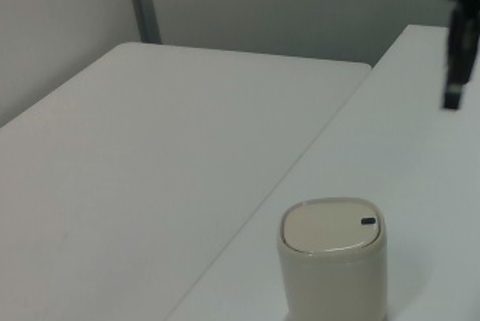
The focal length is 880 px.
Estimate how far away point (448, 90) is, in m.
0.994
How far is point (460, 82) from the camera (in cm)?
98.5
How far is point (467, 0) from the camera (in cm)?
92.2
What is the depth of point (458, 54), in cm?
93.1
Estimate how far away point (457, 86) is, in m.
0.990
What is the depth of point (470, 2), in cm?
92.2
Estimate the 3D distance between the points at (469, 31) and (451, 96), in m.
0.088
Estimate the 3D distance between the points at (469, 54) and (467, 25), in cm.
3.2
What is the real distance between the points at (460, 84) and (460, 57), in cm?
5.8
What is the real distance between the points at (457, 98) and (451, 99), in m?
0.007
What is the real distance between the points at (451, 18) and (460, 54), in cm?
5.1
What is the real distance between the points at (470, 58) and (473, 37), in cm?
2.8
